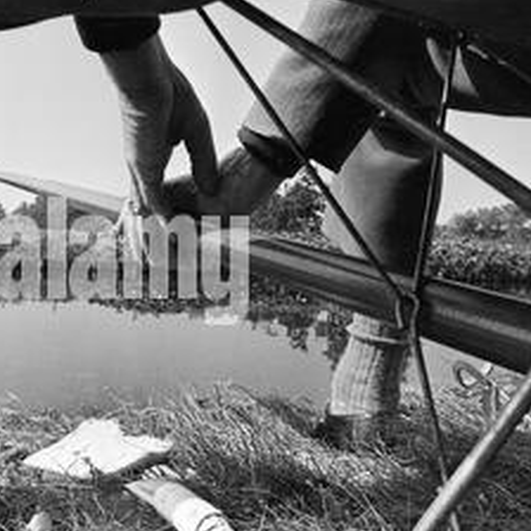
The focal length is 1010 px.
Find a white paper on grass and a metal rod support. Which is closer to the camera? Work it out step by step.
White paper on grass: at (98, 451), depth ≈ 129.5 cm
Metal rod support: at (487, 446), depth ≈ 65.3 cm
Depths: 65.3 < 129.5
Closer to the camera: metal rod support
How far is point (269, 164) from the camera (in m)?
1.071
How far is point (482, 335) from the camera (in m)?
0.819
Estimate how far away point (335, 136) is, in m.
1.039
